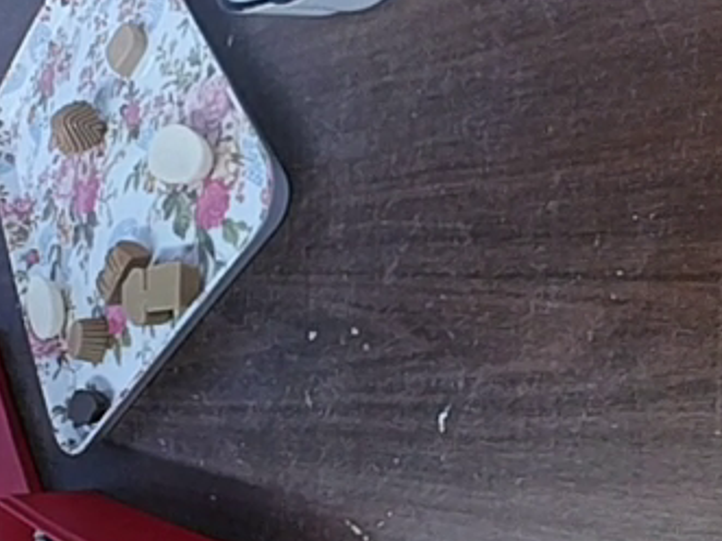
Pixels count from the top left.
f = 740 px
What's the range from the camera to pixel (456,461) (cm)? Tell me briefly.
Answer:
In this image, the depth of pixel (456,461) is roughly 23.5 cm.
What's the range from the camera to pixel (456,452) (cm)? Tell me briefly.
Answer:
In this image, the depth of pixel (456,452) is roughly 23.5 cm.
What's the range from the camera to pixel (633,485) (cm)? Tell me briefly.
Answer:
In this image, the depth of pixel (633,485) is roughly 19.5 cm.
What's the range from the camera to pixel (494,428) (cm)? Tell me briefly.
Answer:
In this image, the depth of pixel (494,428) is roughly 22.8 cm.
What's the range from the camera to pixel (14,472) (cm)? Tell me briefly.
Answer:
In this image, the depth of pixel (14,472) is roughly 45.1 cm.
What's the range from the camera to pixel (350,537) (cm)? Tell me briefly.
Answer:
In this image, the depth of pixel (350,537) is roughly 26.0 cm.
